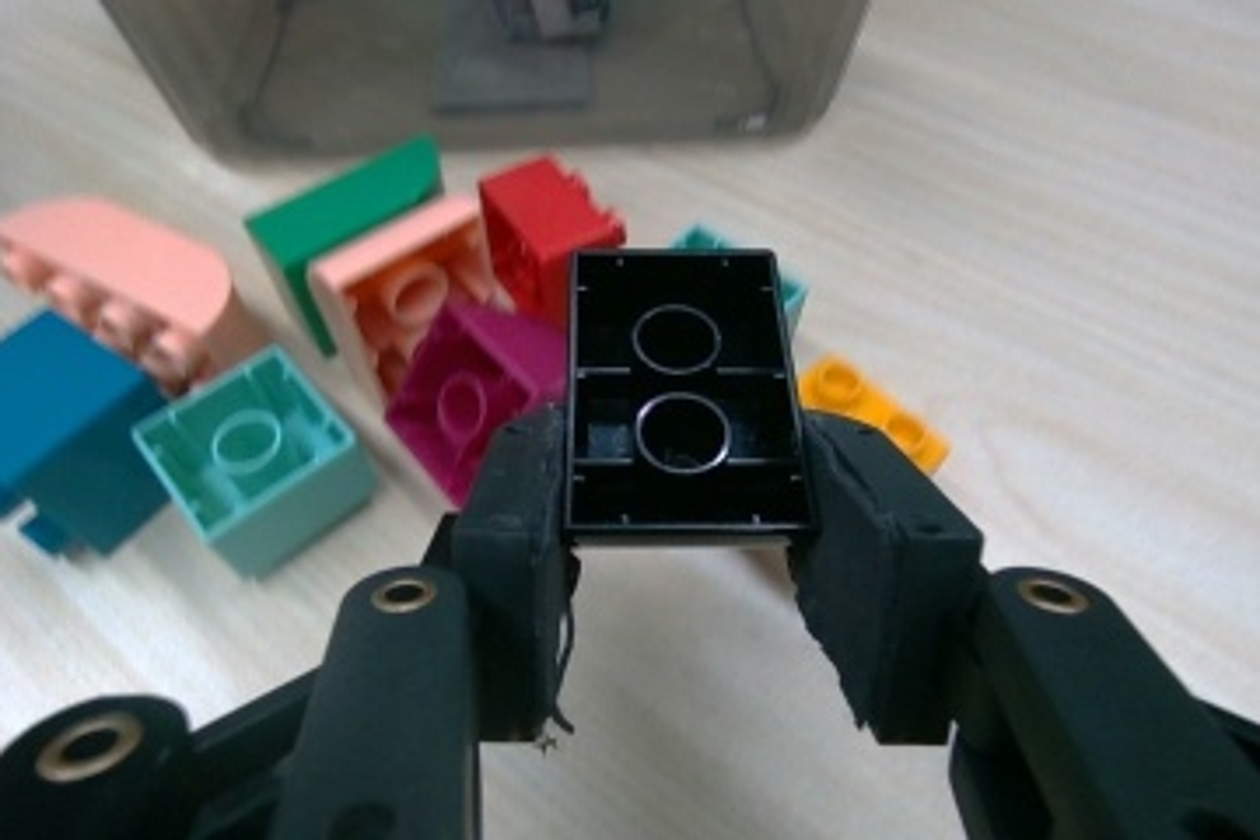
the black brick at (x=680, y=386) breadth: 2.8 centimeters
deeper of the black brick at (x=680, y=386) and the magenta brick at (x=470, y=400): the magenta brick
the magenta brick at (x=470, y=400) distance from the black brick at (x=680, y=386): 7.1 centimeters
